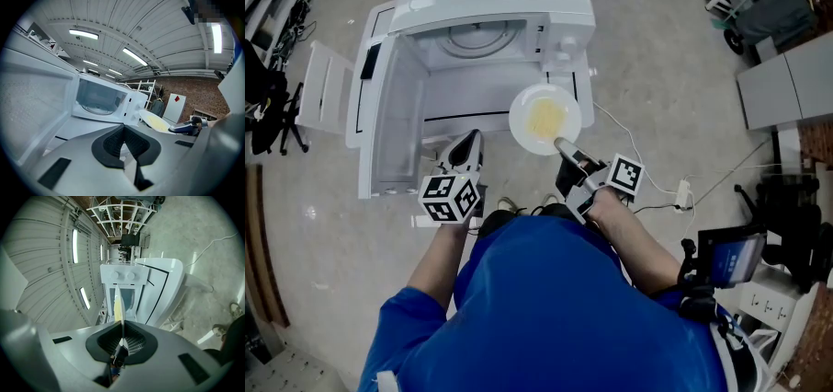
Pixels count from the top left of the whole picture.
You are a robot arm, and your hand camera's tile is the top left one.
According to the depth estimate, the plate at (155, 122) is 0.17 m from the camera.
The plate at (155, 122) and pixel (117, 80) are 4.63 m apart.
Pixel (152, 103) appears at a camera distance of 2.15 m.
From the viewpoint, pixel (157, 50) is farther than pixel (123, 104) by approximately 1.17 m.
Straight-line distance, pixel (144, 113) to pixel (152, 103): 2.27 m.
